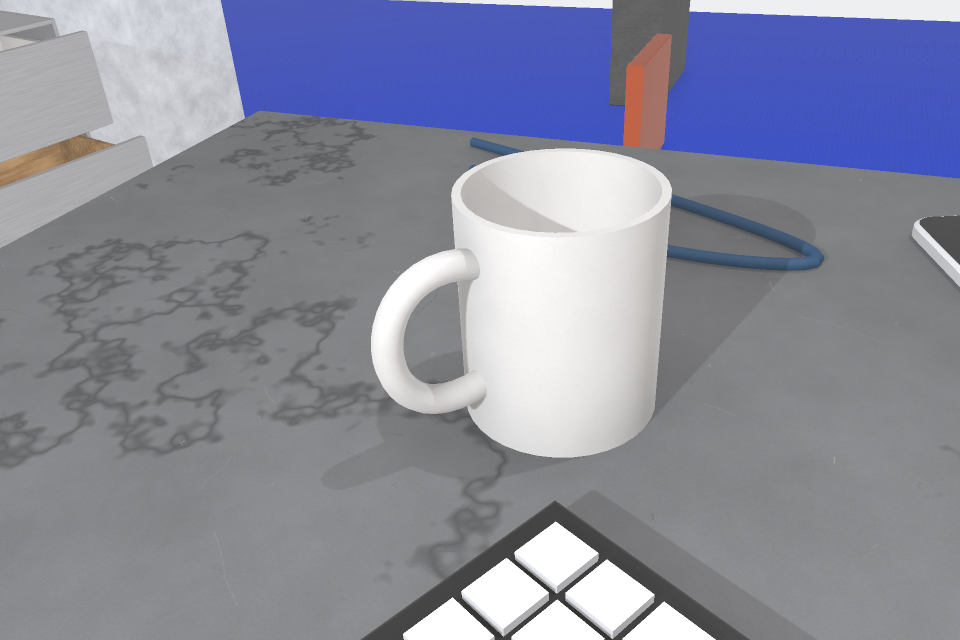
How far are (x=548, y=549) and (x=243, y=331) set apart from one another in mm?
190

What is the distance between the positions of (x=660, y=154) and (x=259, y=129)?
0.28 metres

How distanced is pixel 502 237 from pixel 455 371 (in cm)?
9.6

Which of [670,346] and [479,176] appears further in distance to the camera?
[670,346]

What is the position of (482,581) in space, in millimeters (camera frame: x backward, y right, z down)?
(-218, 1, 69)

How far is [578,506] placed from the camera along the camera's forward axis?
26.2cm

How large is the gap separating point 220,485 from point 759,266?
251mm

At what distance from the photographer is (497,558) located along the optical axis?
0.23 meters

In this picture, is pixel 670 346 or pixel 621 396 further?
pixel 670 346

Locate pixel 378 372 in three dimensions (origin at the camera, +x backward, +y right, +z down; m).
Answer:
(-0.258, -0.031, 0.016)

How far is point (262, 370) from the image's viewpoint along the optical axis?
0.34 meters

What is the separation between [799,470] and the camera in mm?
271

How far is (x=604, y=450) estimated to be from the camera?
0.28 meters

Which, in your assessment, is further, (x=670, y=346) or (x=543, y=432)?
(x=670, y=346)

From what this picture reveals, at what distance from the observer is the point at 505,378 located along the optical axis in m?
0.27

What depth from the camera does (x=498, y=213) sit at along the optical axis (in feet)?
0.98

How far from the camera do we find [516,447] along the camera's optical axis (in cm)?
28.5

